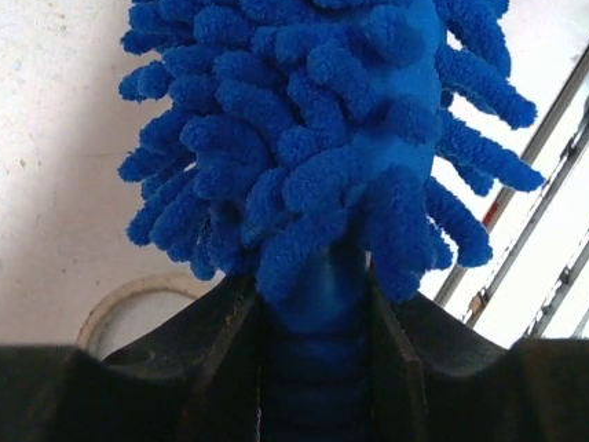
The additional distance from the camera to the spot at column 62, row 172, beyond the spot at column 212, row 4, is 0.182 m.
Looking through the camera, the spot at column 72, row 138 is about 0.290 m away.
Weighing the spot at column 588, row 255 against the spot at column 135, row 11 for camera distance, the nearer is the spot at column 135, row 11.
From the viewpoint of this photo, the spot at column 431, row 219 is 0.116 m away.
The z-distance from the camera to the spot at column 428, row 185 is 0.114 m.
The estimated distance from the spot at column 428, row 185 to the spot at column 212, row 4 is 0.058 m.
